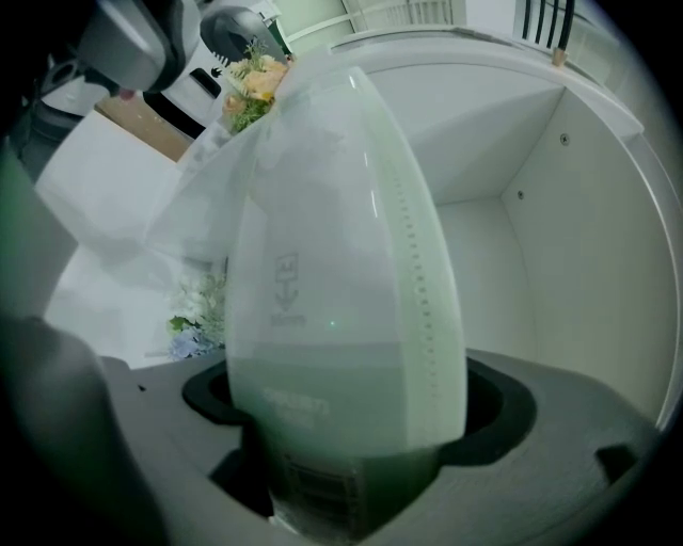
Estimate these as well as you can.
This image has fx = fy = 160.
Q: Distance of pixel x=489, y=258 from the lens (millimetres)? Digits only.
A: 218
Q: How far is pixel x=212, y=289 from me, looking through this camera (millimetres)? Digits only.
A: 247
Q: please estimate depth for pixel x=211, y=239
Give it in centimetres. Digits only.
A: 30.7
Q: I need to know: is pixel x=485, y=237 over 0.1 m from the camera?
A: Yes.
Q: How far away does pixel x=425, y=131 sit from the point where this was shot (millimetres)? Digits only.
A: 129
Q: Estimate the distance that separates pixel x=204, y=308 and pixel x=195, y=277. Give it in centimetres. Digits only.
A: 28.9
